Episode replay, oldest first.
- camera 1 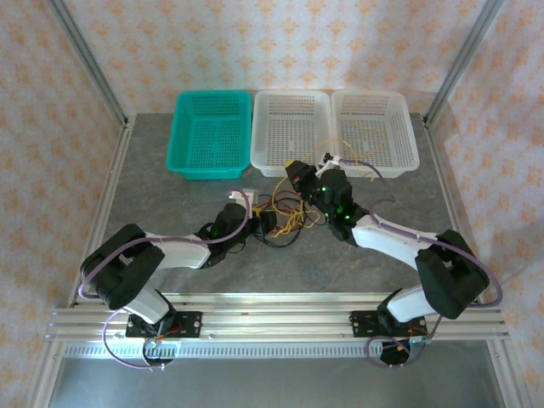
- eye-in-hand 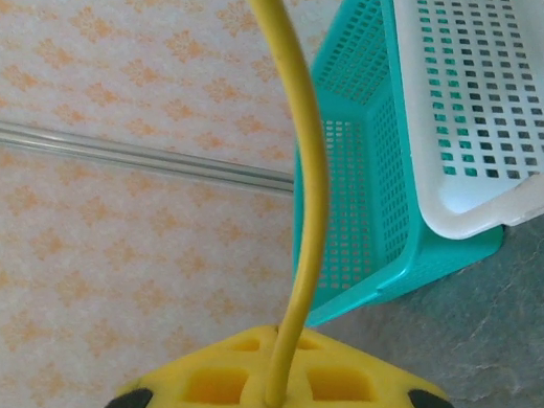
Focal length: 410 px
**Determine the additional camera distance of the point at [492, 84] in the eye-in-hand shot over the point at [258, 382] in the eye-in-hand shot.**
22.3 cm behind.

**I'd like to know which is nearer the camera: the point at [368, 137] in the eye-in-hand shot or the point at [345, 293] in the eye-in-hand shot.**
That would be the point at [345, 293] in the eye-in-hand shot.

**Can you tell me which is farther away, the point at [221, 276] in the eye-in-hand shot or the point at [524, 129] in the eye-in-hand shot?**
It's the point at [221, 276] in the eye-in-hand shot.

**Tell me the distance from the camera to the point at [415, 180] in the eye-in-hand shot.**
Roughly 26.6 cm.

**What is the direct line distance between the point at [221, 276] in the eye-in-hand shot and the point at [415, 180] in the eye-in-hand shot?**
About 54.6 cm.

